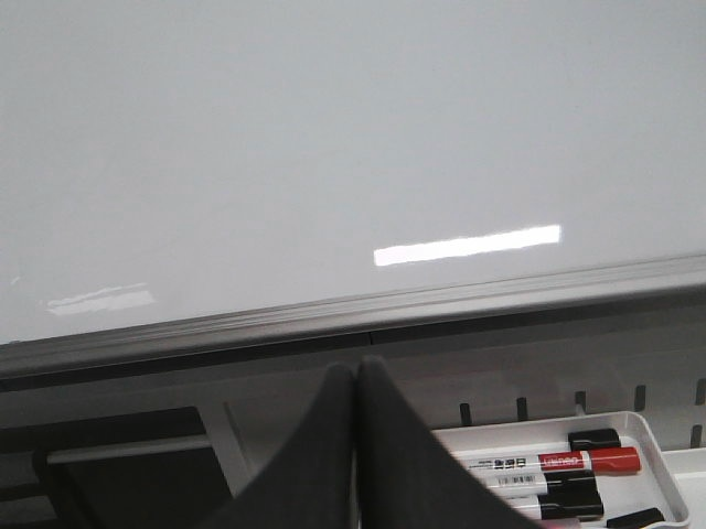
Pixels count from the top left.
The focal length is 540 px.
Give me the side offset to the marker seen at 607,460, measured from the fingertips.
Right 16.9 cm.

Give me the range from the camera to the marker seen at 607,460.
36.5 cm.

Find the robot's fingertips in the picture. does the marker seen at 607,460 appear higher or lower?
Lower.

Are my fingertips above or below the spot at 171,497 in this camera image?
Above.

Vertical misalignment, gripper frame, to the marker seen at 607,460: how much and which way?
Down 18.7 cm.

